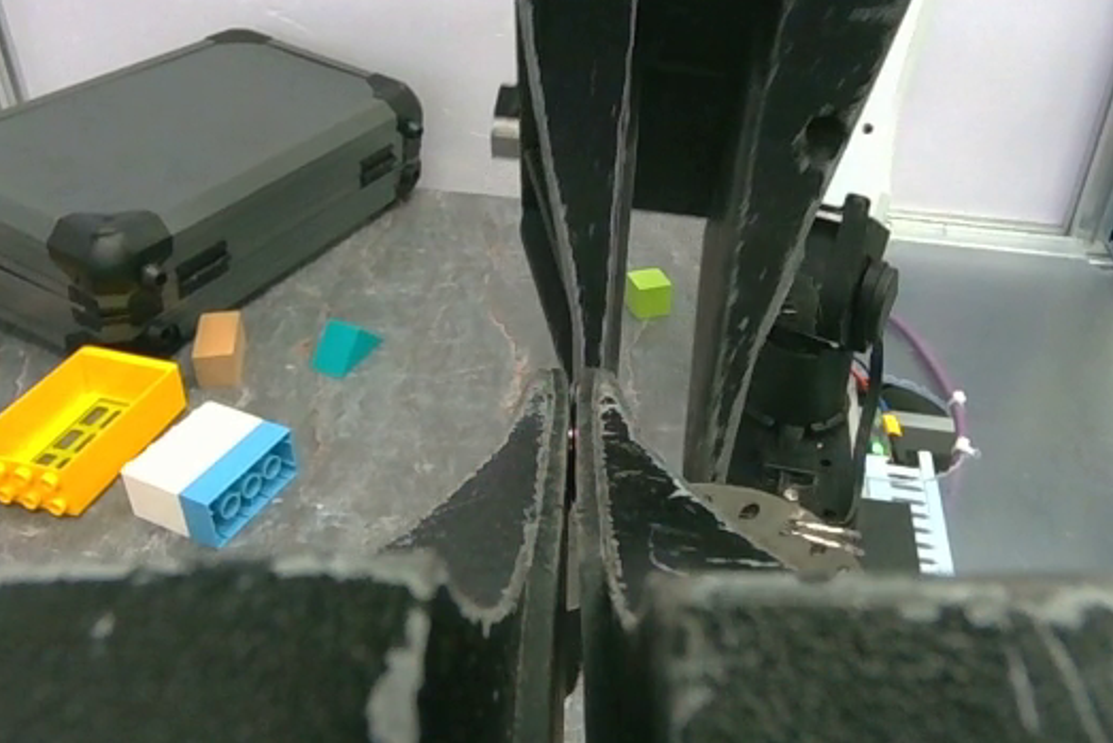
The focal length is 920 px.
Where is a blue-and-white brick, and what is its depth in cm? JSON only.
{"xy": [218, 465], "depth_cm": 47.2}
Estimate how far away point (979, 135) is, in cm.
76.1
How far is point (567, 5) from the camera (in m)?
0.153
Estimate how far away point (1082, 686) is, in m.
0.031
